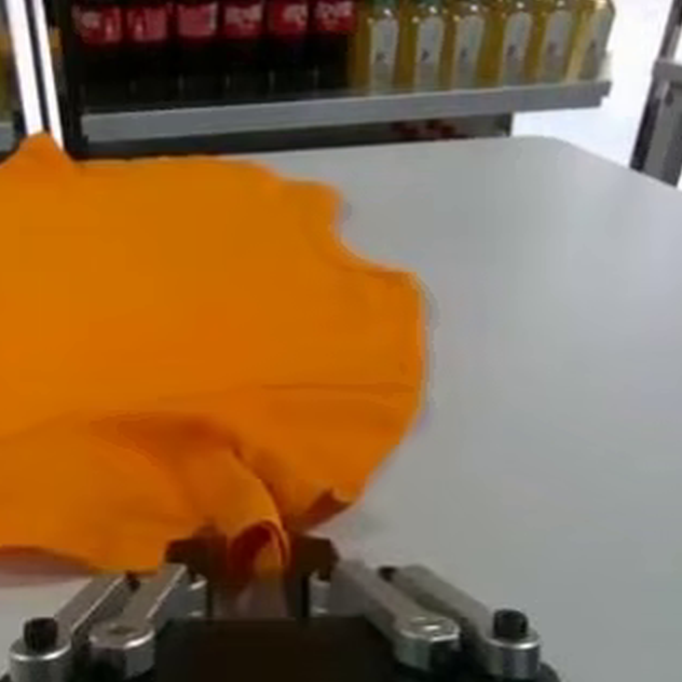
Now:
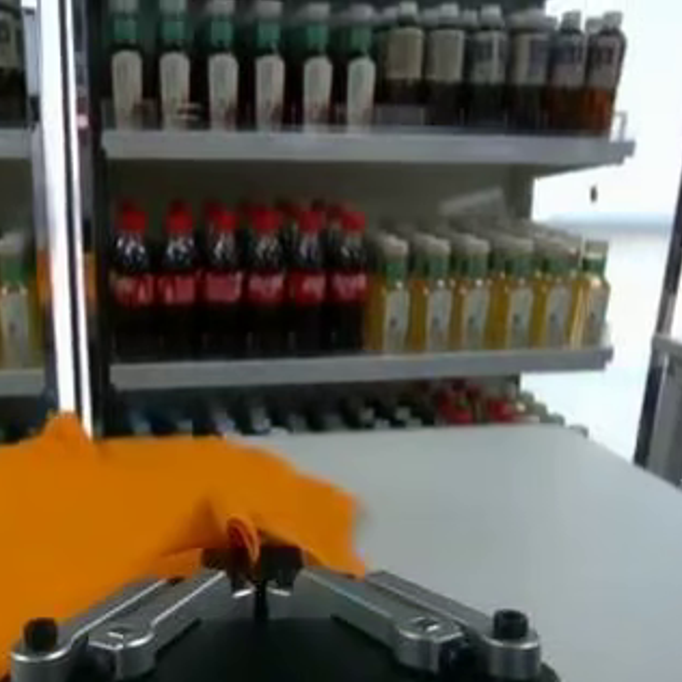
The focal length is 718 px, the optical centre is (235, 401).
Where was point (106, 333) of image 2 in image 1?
[75, 84]
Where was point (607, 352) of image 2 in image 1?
[605, 86]
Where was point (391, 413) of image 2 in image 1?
hidden
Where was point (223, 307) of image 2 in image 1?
[198, 43]
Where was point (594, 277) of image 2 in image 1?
out of view
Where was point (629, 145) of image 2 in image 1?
out of view
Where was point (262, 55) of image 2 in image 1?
out of view
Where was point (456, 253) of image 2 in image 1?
out of view
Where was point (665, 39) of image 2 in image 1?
out of view
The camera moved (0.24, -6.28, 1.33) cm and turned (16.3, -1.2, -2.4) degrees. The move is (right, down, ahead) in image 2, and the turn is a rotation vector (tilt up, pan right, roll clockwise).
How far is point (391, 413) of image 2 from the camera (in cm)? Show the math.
Same point in image 1: hidden, so can't triangulate
Depth by eye: about 137.7 cm
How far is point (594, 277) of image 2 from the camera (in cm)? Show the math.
Same point in image 1: out of view, so can't triangulate
Depth by eye: about 124.0 cm
